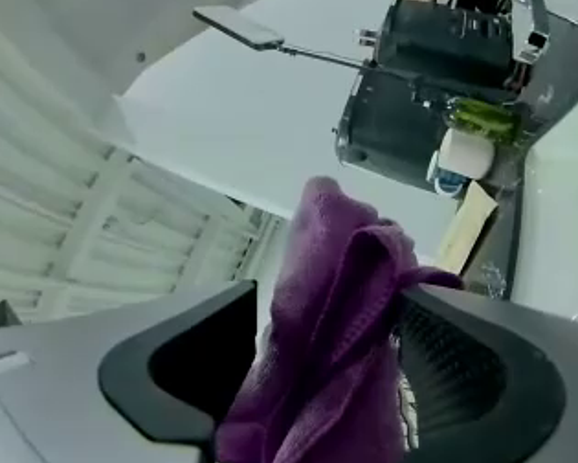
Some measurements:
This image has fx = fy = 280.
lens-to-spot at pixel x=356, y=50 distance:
1.92 meters
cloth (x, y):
x=340, y=291
